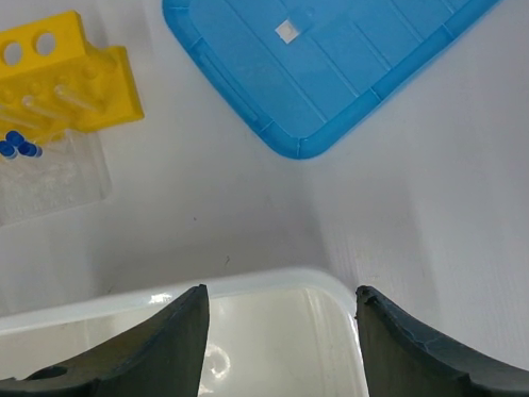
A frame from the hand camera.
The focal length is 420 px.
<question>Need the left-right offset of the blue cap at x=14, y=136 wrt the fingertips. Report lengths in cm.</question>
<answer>left 24.7cm</answer>
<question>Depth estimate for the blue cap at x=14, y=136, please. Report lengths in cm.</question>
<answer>37.7cm</answer>
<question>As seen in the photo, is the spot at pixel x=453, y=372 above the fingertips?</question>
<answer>no</answer>
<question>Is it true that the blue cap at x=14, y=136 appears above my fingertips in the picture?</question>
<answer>yes</answer>
